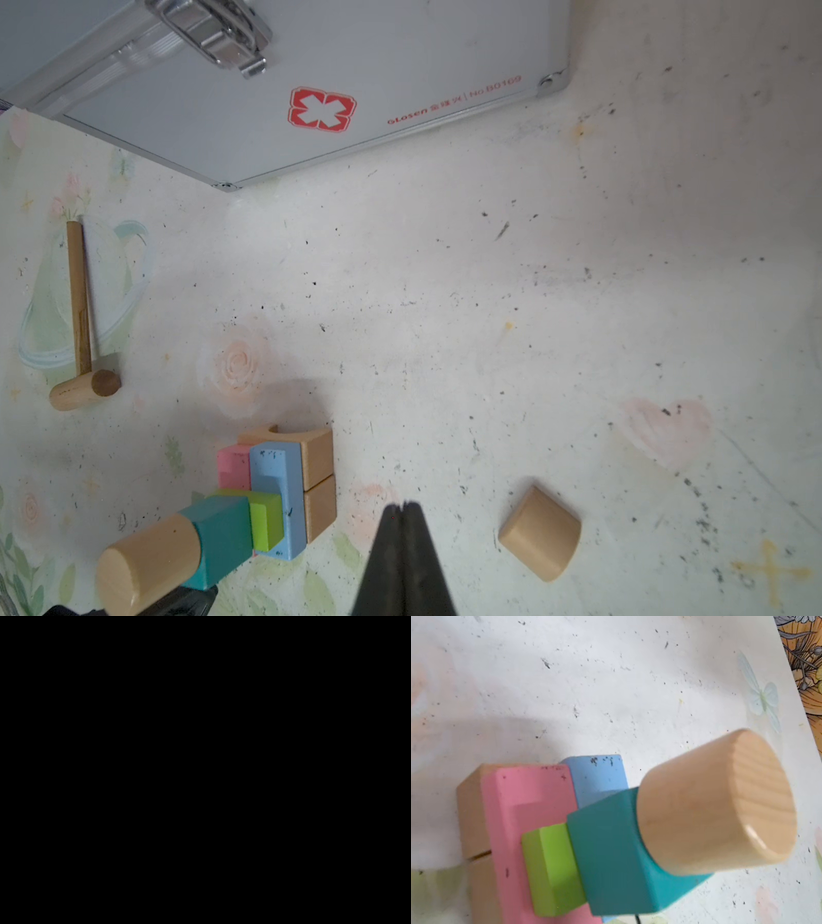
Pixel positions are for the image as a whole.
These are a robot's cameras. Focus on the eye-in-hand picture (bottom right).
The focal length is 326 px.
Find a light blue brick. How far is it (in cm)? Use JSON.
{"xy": [600, 777], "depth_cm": 13.6}
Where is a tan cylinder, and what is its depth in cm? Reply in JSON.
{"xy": [716, 803], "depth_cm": 6.7}
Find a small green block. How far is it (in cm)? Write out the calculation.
Pixel: (553, 870)
Edges: (528, 876), (577, 866)
Span in the image = √((577 − 528)² + (876 − 866)²) = 50 px
Real span ≈ 1.6 cm
Distance from the camera = focal length × real span ÷ span in the image = 326 × 1.6 ÷ 50 = 10.4 cm
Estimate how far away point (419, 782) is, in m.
0.129
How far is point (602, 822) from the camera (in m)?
0.091
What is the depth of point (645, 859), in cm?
8.3
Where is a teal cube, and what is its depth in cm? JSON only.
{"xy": [620, 868], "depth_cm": 8.7}
